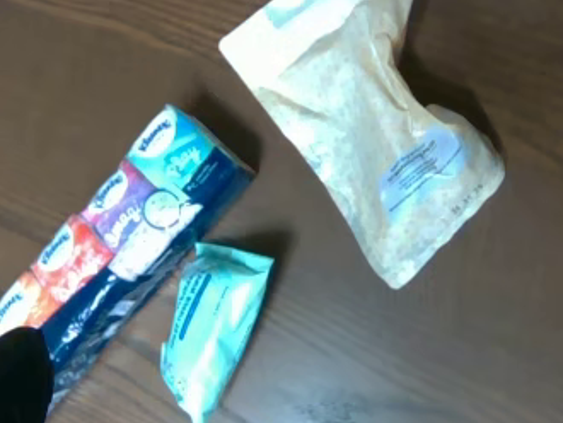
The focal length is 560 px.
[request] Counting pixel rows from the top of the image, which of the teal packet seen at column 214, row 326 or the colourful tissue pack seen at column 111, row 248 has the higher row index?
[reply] the teal packet
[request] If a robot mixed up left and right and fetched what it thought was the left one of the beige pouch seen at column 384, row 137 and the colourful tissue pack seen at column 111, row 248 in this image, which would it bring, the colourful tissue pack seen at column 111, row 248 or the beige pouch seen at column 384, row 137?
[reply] the beige pouch
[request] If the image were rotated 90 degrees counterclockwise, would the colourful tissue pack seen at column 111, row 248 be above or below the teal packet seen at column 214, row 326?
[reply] below
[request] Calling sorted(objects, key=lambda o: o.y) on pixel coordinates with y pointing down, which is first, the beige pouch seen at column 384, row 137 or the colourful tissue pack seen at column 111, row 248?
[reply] the beige pouch
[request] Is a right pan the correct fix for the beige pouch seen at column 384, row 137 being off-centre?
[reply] yes
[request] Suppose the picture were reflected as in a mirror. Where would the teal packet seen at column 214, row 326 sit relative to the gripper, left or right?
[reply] right
